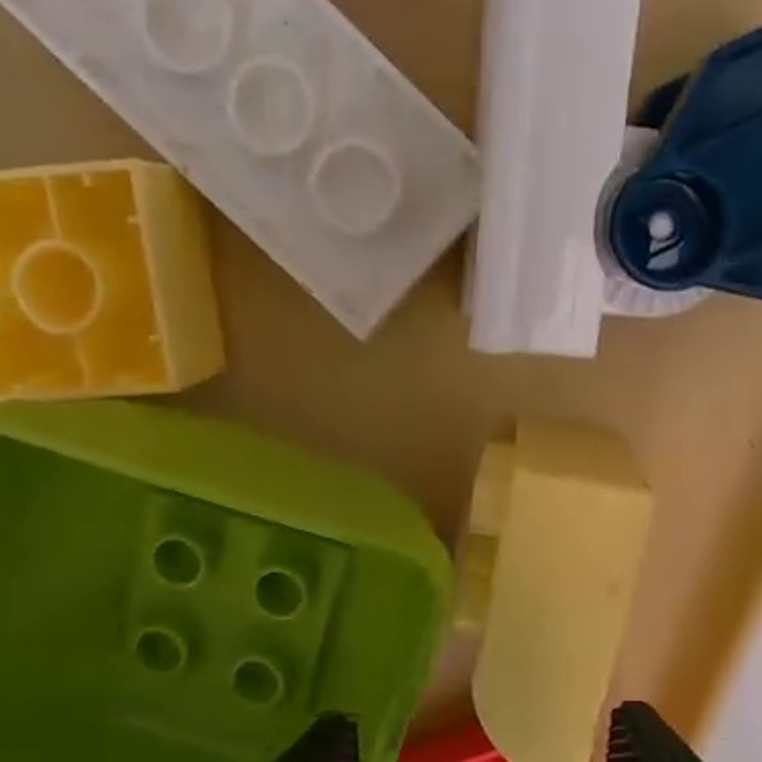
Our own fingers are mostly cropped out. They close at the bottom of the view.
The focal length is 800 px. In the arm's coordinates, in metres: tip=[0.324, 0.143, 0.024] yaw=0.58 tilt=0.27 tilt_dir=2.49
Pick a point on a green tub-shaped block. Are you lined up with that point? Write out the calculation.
Green tub-shaped block: at (121, 640)
Where the gripper would land: (498, 676)
Gap right in the image ≈ -0.062 m
Gap up in the image ≈ -0.001 m
Image right, in the arm's axes = (cos(yaw), sin(yaw)) = (cos(0.58), sin(0.58)) = (0.836, 0.548)
Image up, in the arm's axes = (-sin(yaw), cos(yaw)) = (-0.548, 0.836)
Move = gap right × image right + gap up × image up = -0.062 × (0.836, 0.548) + (-0.001) × (-0.548, 0.836) = (-0.051, -0.035) m
Goal = tip + move = (0.324, 0.143) + (-0.051, -0.035) = (0.273, 0.108) m
Length of the move = √((-0.051)² + (-0.035)²) = 0.062 m
Lined up (within 0.02 m)? 0.062 ≥ 0.02, so no
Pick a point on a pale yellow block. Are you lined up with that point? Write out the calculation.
Pale yellow block: at (565, 577)
Where the gripper would land: (498, 676)
Gap right in the image ≈ 0.009 m
Gap up in the image ≈ 0.016 m
Image right, in the arm's axes = (cos(yaw), sin(yaw)) = (cos(0.58), sin(0.58)) = (0.836, 0.548)
Image up, in the arm's axes = (-sin(yaw), cos(yaw)) = (-0.548, 0.836)
Move = gap right × image right + gap up × image up = 0.009 × (0.836, 0.548) + 0.016 × (-0.548, 0.836) = (-0.001, 0.018) m
Goal = tip + move = (0.324, 0.143) + (-0.001, 0.018) = (0.323, 0.161) m
Length of the move = √((-0.001)² + 0.018²) = 0.018 m
Lined up (within 0.02 m)? 0.018 < 0.02, so yes
